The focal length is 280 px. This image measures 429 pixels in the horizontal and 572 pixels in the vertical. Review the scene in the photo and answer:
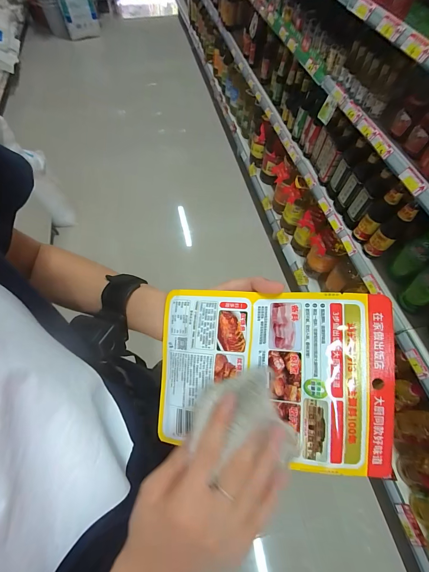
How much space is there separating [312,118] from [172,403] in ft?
4.893

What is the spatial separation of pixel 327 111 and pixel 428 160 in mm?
432

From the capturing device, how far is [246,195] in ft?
8.269

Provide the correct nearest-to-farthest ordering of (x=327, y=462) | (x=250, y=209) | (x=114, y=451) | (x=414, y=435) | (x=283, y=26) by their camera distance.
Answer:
1. (x=327, y=462)
2. (x=114, y=451)
3. (x=414, y=435)
4. (x=283, y=26)
5. (x=250, y=209)

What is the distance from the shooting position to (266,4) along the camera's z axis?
1551 millimetres

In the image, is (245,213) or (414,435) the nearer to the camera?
(414,435)

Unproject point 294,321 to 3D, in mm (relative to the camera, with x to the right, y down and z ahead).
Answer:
(71, 31, 251)

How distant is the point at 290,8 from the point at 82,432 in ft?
6.149

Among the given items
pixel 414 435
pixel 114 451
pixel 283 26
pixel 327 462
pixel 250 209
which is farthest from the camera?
pixel 250 209

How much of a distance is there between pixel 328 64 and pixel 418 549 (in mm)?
1873

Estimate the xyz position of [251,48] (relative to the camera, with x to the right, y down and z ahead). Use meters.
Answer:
(0.253, -1.627, 1.918)

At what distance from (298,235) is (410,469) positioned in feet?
3.739

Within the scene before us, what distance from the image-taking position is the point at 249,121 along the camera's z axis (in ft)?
6.956

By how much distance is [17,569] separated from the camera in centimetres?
18.1

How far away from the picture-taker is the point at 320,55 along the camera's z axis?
44.67 inches

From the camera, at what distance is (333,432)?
0.230 metres

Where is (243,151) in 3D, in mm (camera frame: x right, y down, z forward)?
(224, -1052, 2181)

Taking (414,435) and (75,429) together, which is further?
(414,435)

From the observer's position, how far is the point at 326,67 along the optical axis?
43.83 inches

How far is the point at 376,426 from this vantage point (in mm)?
229

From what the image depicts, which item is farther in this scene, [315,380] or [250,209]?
[250,209]

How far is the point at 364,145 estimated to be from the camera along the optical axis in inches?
42.62

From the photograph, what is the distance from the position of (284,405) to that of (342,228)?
1.126m
